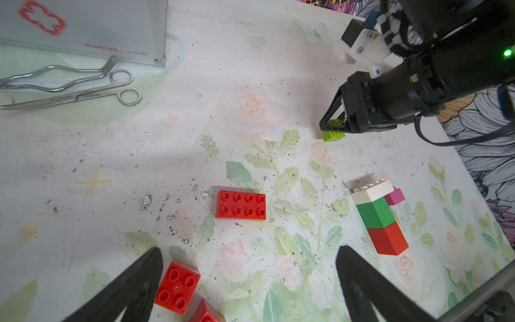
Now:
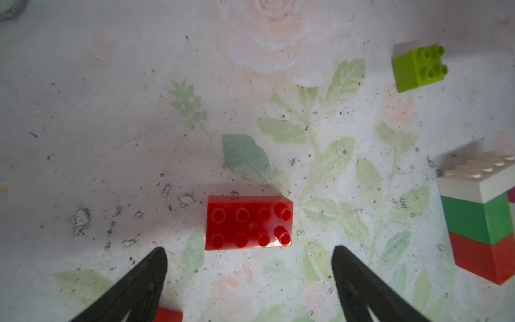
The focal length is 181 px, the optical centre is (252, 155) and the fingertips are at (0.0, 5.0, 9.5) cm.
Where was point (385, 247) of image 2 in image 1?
[327, 236]
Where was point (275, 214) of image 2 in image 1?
[256, 199]
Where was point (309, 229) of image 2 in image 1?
[277, 219]
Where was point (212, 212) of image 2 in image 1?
[222, 194]
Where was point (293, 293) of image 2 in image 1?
[270, 263]
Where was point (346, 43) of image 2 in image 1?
[287, 122]
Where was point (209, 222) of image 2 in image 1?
[221, 200]
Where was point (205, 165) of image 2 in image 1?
[216, 176]
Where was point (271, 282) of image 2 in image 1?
[255, 253]
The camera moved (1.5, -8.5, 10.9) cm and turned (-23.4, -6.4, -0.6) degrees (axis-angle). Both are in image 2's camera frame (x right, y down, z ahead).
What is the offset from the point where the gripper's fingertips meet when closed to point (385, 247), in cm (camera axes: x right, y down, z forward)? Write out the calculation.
Match in image 1: (327, 236)
Lens distortion: small
Without the rotation = (327, 236) rotated by (23.4, 6.4, 0.6) degrees = (343, 160)
Parallax in y = 160 − 247 = -87 px
Pixels from centre = 160 − 155 = 5 px
Depth = (focal length × move down − pixels from centre × move ahead) ÷ parallax = (181 × (-8.5) − 5 × 10.9) ÷ (-87) = (-1538.5 − 54.5) ÷ (-87) = -1593 ÷ (-87) = 18.3 cm
Right of the camera ≈ 13.5 cm
Down from the camera ≈ 8.7 cm
Offset = (right, down, depth) − fingertips = (13.5, 8.7, 18.3) − (0.0, 5.0, 9.5) = (13.5, 3.7, 8.8) cm
Would closing now pinch that exact spot? no
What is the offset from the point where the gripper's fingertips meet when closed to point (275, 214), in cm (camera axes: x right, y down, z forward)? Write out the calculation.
Match in image 1: (256, 199)
Lens distortion: small
Without the rotation = (256, 199) rotated by (23.4, 6.4, 0.6) degrees = (276, 124)
Parallax in y = 124 − 214 = -90 px
Pixels from centre = 124 − 155 = -31 px
Depth = (focal length × move down − pixels from centre × move ahead) ÷ parallax = (181 × (-8.5) − (-31) × 10.9) ÷ (-90) = (-1538.5 − (-337.9)) ÷ (-90) = -1200.6 ÷ (-90) = 13.3 cm
Right of the camera ≈ 1.7 cm
Down from the camera ≈ 4.0 cm
Offset = (right, down, depth) − fingertips = (1.7, 4.0, 13.3) − (0.0, 5.0, 9.5) = (1.7, -1.0, 3.8) cm
Would closing now pinch that exact spot? no
